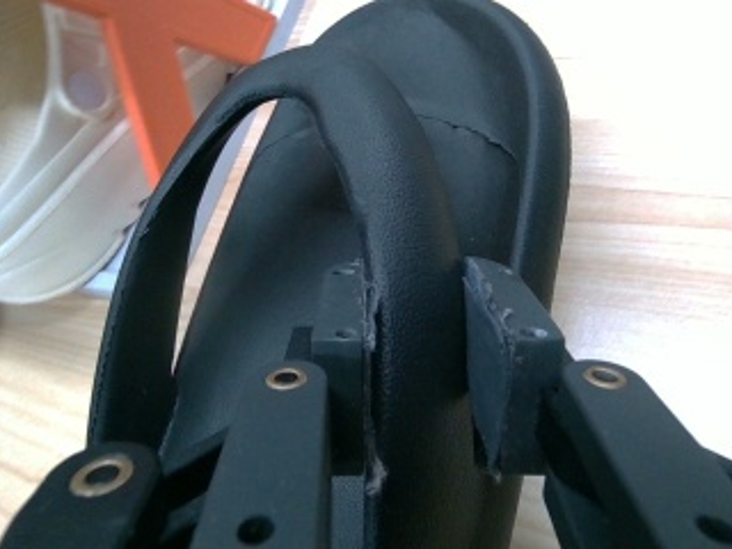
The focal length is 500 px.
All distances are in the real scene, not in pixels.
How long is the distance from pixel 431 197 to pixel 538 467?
0.05 m

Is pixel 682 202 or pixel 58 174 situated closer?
pixel 682 202

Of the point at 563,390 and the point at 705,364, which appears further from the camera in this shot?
the point at 705,364

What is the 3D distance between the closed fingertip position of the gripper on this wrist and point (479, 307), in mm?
29

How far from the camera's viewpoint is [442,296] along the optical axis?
0.297ft

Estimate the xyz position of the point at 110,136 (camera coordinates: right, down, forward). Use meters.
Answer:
(-0.117, -0.064, 0.230)

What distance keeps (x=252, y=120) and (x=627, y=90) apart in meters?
0.18

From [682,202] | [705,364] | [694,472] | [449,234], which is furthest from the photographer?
[682,202]

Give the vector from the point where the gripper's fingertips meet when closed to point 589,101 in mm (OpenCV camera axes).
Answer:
(81, -78, 91)

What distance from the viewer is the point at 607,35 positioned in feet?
0.70

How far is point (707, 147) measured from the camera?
0.578ft

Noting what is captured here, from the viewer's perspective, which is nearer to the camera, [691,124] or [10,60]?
[691,124]

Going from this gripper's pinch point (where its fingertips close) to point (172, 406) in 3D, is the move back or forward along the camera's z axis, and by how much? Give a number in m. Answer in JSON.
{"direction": "forward", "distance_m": 0.078}

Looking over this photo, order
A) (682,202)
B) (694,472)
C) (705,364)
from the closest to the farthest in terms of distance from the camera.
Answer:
(694,472)
(705,364)
(682,202)

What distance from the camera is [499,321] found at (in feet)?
0.25

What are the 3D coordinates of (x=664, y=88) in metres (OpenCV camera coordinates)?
(0.118, -0.074, 0.193)

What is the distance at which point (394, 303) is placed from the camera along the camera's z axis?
0.289 feet

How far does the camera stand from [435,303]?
0.09 meters

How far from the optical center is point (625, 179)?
0.597ft

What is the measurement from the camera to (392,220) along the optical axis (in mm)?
92

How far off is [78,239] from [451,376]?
20.3 cm

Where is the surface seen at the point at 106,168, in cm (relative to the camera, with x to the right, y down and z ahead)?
(-11.9, -4.9, 23.0)

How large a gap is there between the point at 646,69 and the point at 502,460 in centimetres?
19.2

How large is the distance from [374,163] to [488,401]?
0.160ft

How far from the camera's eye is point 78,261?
9.10 inches

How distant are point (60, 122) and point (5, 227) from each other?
50 millimetres

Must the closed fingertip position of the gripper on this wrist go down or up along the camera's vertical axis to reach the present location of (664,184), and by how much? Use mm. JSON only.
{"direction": "up", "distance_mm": 39}
